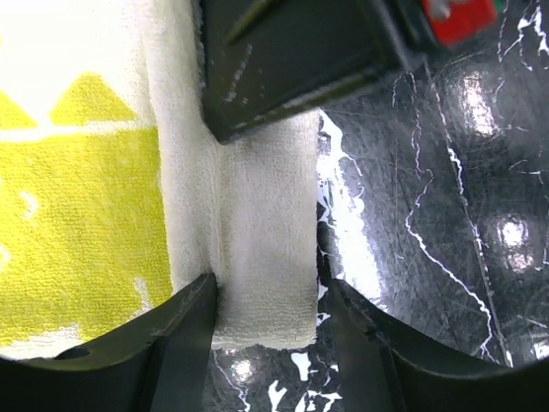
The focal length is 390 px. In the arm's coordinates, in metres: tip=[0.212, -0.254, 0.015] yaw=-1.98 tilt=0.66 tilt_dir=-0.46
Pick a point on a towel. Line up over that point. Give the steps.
Towel: pixel (103, 197)
Spot straight below the gripper: (272, 290)
Offset right in the image ~ -0.061 m
Offset up in the image ~ 0.036 m
Image right, in the arm's axes = (cos(yaw), sin(yaw)) = (cos(-1.98), sin(-1.98)) = (-0.398, -0.917)
Image up, in the arm's axes = (-sin(yaw), cos(yaw)) = (0.917, -0.398)
Move = offset right * image right + offset up * image up = -0.061 * (-0.398, -0.917) + 0.036 * (0.917, -0.398) = (0.057, 0.042) m
New position = tip + move = (0.212, -0.254) + (0.057, 0.042) = (0.269, -0.212) m
Length of the move = sqrt(0.057**2 + 0.042**2) = 0.071 m
Lined up before the move (within 0.02 m)? 0.071 >= 0.02, so no
